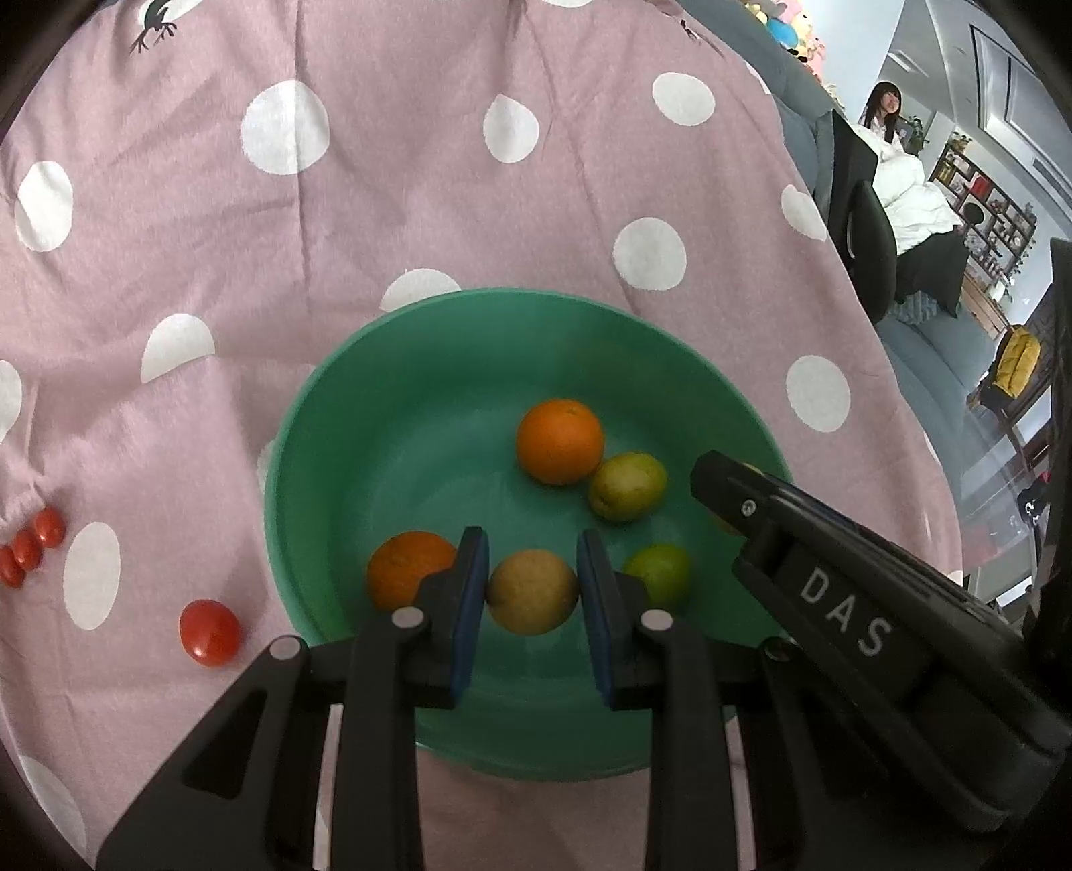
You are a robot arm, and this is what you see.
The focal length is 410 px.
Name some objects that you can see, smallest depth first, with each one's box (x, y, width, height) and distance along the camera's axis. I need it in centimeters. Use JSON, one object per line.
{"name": "orange fruit", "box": [366, 531, 90, 80], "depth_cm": 14.2}
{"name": "green fruit", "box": [623, 543, 68, 67], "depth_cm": 16.8}
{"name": "green fruit", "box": [588, 452, 80, 71], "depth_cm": 19.4}
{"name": "orange fruit", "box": [516, 399, 88, 87], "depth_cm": 19.6}
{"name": "green plastic bowl", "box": [265, 289, 523, 491], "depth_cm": 20.5}

